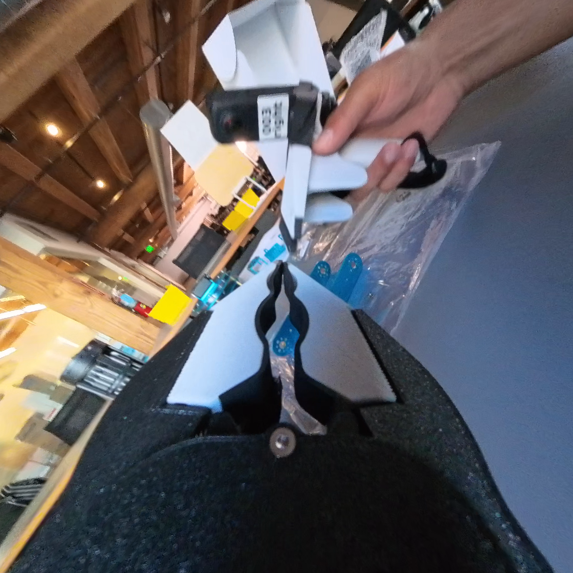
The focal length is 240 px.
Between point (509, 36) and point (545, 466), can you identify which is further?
point (509, 36)

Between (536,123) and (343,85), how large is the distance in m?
1.675

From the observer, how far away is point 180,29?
419.6cm

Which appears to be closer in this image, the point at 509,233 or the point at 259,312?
the point at 259,312

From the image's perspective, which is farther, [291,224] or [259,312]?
[291,224]

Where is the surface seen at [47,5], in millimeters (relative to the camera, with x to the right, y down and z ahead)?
(-1957, -2304, 1969)

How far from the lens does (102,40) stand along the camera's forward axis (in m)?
3.280

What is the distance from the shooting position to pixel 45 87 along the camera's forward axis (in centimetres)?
302.5

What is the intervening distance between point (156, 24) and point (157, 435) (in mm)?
6095

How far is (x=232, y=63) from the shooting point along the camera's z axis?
0.432m

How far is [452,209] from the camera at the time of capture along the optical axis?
208mm

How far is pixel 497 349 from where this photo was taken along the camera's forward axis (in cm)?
12.5

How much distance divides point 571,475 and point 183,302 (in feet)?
5.054

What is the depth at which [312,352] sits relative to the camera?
77 mm

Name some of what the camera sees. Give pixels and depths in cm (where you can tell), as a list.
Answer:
- metal pole (161,173)
- clear plastic bag (403,232)
- grey table (496,310): 13.7 cm

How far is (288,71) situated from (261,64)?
3.75 inches

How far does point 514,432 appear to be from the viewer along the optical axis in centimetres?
10.4

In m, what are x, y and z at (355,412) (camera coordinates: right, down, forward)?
(0.018, 0.032, 0.061)
